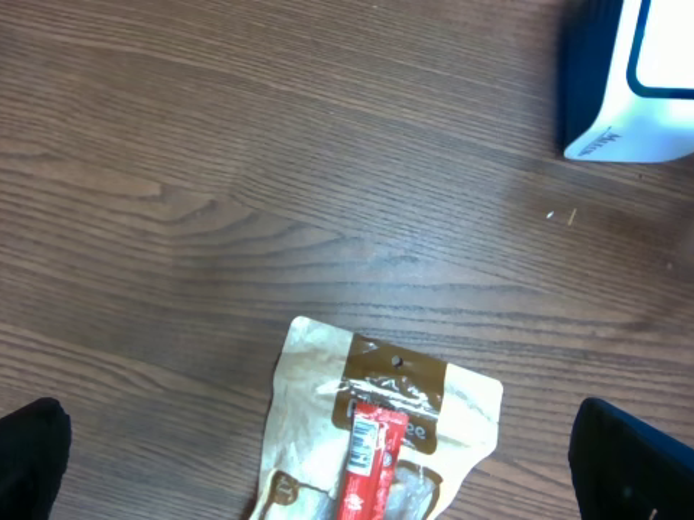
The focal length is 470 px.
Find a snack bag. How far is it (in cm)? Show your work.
Pixel: (344, 370)
Edge pixels: (267, 416), (489, 453)
Size in the image = √((489 - 267)² + (453 - 416)²) = 225 px
Actual size ≈ 15.3 cm
Depth = focal length × actual size / size in the image = 470 × 15.3 / 225 = 32.0 cm
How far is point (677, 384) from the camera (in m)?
0.335
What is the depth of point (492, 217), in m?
0.336
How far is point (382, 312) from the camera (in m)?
0.332
